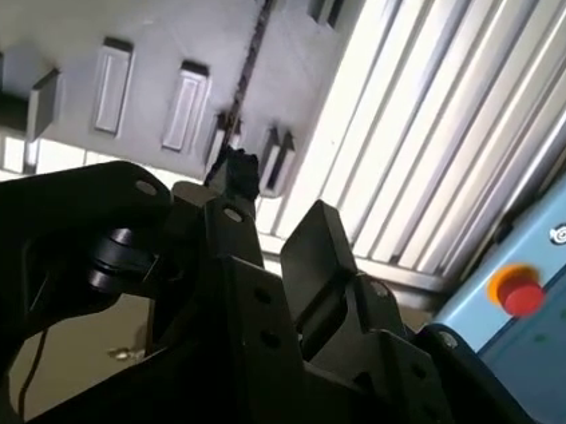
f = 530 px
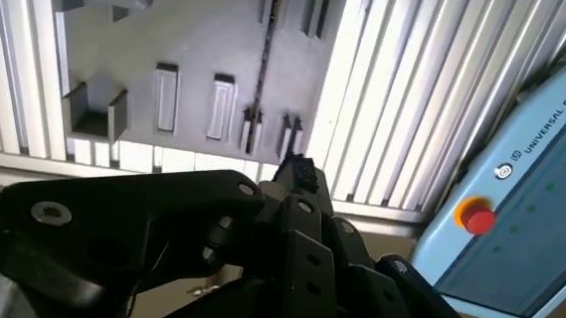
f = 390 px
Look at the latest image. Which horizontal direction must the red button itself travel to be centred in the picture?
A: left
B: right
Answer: A
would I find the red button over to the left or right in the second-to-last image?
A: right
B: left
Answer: A
